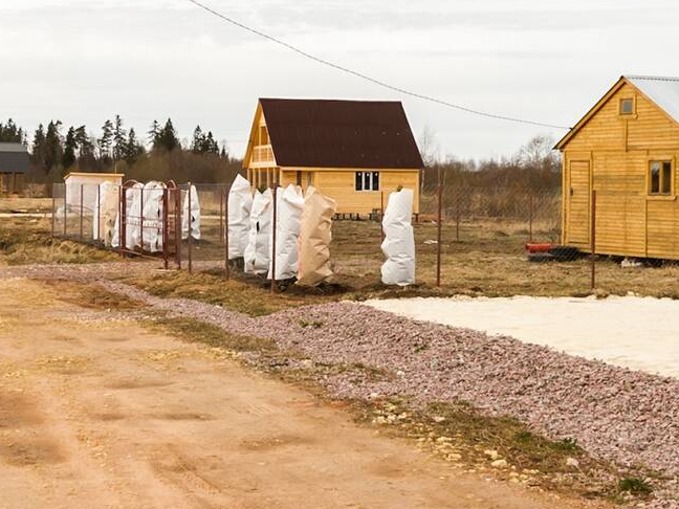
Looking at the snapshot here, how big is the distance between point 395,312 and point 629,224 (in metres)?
14.3

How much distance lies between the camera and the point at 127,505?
7.17 metres

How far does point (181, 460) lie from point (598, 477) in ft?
9.40

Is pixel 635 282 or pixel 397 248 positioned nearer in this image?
pixel 397 248

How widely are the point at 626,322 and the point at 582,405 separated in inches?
218

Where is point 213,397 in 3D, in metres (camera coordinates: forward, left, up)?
(10.98, 1.16, -1.30)

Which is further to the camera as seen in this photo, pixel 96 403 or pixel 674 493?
pixel 96 403

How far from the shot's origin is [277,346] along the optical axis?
572 inches

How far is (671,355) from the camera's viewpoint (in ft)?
40.1

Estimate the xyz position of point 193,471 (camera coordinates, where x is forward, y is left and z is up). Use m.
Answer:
(8.08, 0.98, -1.45)

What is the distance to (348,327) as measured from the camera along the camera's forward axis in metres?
15.2

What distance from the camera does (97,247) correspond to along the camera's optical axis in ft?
107

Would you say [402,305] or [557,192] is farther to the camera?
[557,192]

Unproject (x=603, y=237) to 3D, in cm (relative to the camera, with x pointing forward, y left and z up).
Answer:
(2972, -654, 44)

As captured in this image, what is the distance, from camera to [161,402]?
1063 centimetres

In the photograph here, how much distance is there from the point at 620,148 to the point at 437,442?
21381 millimetres

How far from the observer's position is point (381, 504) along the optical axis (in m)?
7.29

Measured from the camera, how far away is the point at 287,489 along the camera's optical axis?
7627 mm

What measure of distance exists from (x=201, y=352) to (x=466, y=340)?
310 cm

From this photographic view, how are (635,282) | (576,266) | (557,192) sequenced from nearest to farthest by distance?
(635,282)
(576,266)
(557,192)

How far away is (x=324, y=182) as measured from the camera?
5252cm

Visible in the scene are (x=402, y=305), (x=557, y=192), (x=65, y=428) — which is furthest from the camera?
(x=557, y=192)

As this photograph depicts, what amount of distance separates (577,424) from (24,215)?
176ft
